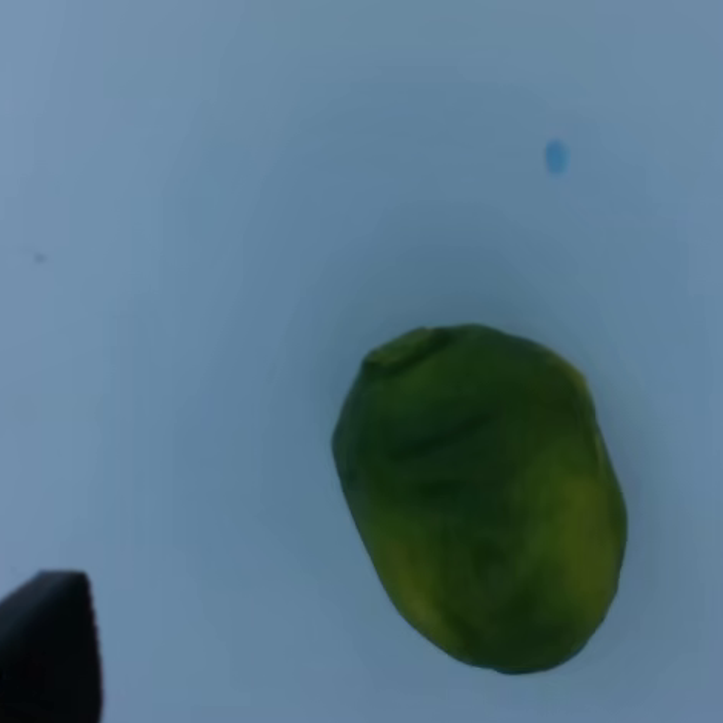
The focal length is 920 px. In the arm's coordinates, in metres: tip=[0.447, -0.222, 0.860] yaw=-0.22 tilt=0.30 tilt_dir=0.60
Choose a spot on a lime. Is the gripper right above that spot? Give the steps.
Lime: pixel (479, 499)
Spot straight below the gripper: (308, 403)
Gap right in the image ≈ 0.029 m
Gap up in the image ≈ -0.010 m
Image right, in the arm's axes = (cos(yaw), sin(yaw)) = (cos(-0.22), sin(-0.22)) = (0.976, -0.218)
Image up, in the arm's axes = (-sin(yaw), cos(yaw)) = (0.218, 0.976)
Move = gap right × image right + gap up × image up = 0.029 × (0.976, -0.218) + (-0.010) × (0.218, 0.976) = (0.026, -0.016) m
New position = tip + move = (0.447, -0.222) + (0.026, -0.016) = (0.473, -0.238) m
Length of the move = √(0.026² + (-0.016)²) = 0.031 m
Lined up (within 0.02 m)? 0.031 ≥ 0.02, so no
